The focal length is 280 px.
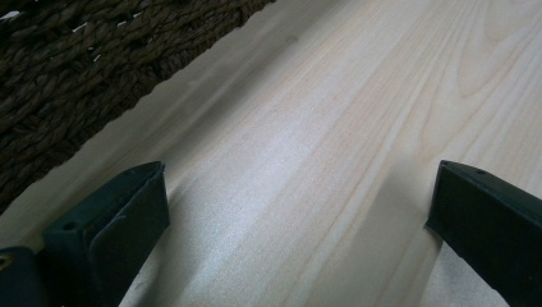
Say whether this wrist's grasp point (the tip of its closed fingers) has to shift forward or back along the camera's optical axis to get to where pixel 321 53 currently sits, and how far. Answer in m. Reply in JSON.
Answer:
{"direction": "forward", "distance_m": 0.020}

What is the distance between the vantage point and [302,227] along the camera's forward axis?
0.311ft

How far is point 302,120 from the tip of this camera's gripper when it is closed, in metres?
0.020

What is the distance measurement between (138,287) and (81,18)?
8.6 centimetres

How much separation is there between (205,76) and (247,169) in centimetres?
5.0

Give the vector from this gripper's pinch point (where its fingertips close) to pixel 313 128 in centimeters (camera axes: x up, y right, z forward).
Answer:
(1.7, 0.7, 0.0)

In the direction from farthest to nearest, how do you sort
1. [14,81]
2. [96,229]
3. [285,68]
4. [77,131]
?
[285,68] → [77,131] → [14,81] → [96,229]

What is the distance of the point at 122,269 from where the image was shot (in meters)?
0.064

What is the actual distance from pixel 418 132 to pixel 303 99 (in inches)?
1.93

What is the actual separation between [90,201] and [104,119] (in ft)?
0.190

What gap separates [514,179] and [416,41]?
0.076m

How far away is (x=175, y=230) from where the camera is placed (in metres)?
0.094

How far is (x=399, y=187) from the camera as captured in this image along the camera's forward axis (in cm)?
10.1

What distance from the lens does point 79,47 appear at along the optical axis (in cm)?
8.9

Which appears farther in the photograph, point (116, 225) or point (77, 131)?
point (77, 131)

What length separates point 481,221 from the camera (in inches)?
2.72

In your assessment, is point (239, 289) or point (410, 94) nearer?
point (239, 289)

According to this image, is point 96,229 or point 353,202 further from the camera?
point 353,202

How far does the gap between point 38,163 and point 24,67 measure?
3.4cm

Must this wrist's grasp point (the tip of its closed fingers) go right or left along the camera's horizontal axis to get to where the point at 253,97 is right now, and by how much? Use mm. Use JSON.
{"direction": "left", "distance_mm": 18}

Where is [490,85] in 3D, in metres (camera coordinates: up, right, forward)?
(0.031, 0.100, 0.124)

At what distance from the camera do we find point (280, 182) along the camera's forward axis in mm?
102

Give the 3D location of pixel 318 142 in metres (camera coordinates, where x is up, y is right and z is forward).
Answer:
(0.004, 0.019, 0.110)

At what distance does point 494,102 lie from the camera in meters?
0.119

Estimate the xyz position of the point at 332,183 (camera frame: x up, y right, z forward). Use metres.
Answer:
(-0.011, 0.023, 0.102)

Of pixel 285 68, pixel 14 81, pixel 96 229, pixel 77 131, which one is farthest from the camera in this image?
pixel 285 68

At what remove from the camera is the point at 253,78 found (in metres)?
0.125
